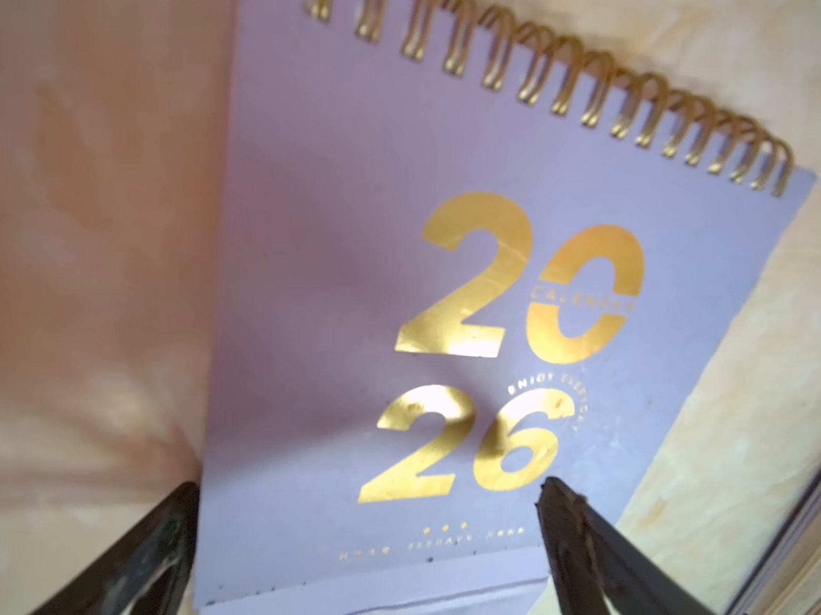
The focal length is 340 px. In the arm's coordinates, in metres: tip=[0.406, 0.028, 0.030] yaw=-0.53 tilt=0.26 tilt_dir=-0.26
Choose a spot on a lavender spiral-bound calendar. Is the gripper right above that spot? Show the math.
Lavender spiral-bound calendar: at (503, 227)
Spot straight below the gripper: (358, 467)
Gap right in the picture ≈ 0.035 m
Gap up in the picture ≈ 0.067 m
Picture right, in the arm's axes = (cos(yaw), sin(yaw)) = (cos(-0.53), sin(-0.53)) = (0.863, -0.506)
Picture up, in the arm's axes = (-sin(yaw), cos(yaw)) = (0.506, 0.863)
Move = gap right × picture right + gap up × picture up = 0.035 × (0.863, -0.506) + 0.067 × (0.506, 0.863) = (0.064, 0.040) m
Goal = tip + move = (0.406, 0.028) + (0.064, 0.040) = (0.470, 0.068) m
Length of the move = √(0.064² + 0.040²) = 0.075 m
Lined up (within 0.02 m)? 0.075 ≥ 0.02, so no
